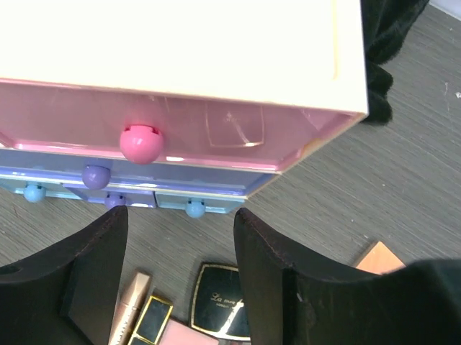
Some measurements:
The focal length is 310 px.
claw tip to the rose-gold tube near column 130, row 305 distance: 179 millimetres.
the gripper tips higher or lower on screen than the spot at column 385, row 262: Higher.
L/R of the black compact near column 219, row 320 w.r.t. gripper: Right.
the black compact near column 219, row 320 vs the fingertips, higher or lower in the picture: Lower.
